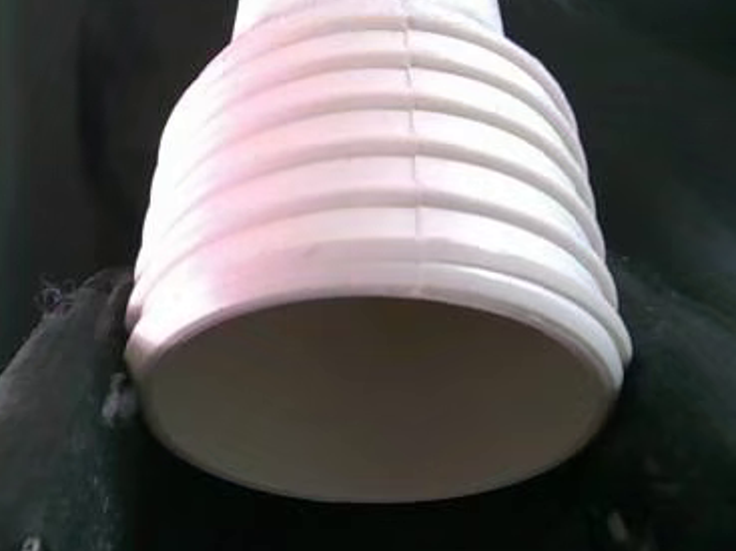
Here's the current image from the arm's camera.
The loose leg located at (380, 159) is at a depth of 6.9 centimeters.
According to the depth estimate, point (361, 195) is 6.5 centimeters from the camera.
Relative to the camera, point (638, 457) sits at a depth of 7.2 centimeters.
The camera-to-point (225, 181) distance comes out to 7.1 centimeters.
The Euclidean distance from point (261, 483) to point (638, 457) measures 3.6 centimeters.
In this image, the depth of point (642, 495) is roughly 7.2 centimeters.
